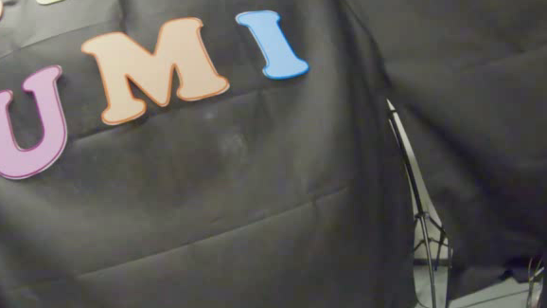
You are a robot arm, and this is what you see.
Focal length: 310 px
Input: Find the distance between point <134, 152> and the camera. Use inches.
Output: about 26.2 in
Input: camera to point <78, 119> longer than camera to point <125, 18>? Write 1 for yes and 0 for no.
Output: 0
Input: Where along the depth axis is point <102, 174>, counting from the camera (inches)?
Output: about 24.6 in
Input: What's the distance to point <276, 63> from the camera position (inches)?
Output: about 34.2 in
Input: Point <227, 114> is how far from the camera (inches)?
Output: about 30.5 in
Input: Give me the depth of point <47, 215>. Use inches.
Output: about 21.9 in
